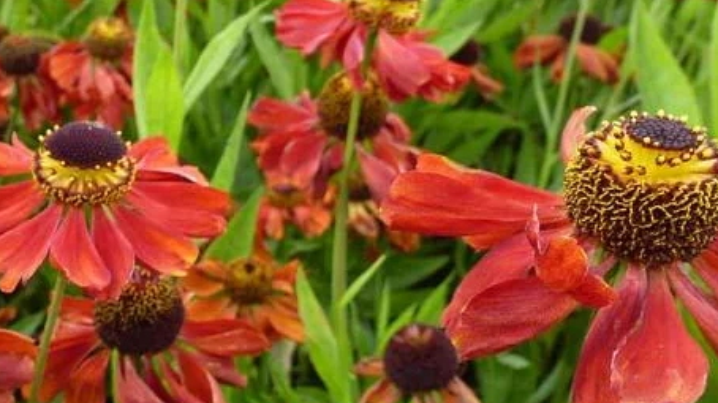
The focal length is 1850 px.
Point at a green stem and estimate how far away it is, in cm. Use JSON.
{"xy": [342, 218], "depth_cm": 40.0}
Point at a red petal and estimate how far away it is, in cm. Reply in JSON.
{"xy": [658, 357], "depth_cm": 27.1}
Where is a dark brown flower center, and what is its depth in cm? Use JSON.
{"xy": [649, 188], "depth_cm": 28.5}
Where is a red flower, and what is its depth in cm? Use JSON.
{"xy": [87, 198], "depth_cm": 32.9}
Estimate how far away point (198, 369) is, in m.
0.352
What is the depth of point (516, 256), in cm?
28.7
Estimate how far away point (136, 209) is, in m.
0.332
